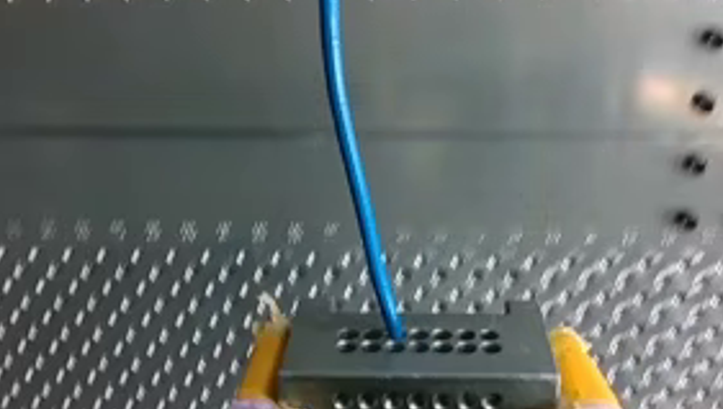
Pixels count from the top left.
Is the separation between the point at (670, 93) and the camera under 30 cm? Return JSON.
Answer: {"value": false}
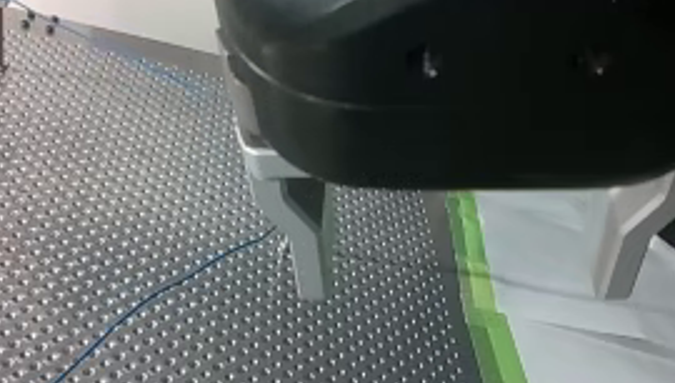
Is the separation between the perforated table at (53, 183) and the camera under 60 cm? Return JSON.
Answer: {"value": false}
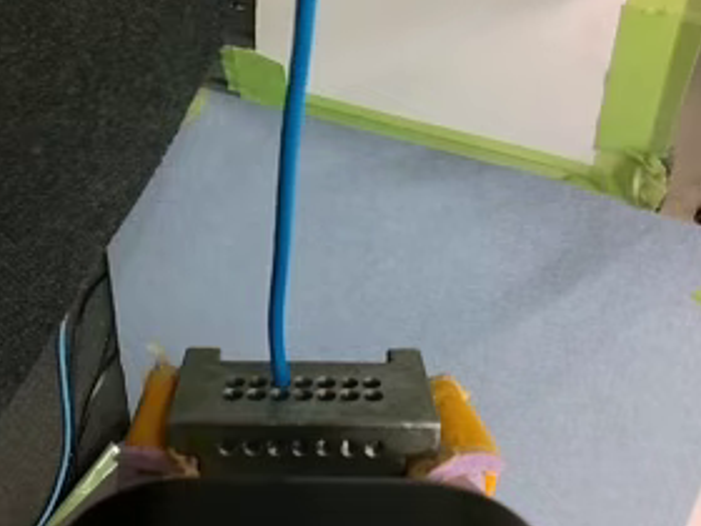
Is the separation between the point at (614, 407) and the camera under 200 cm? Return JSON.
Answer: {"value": true}
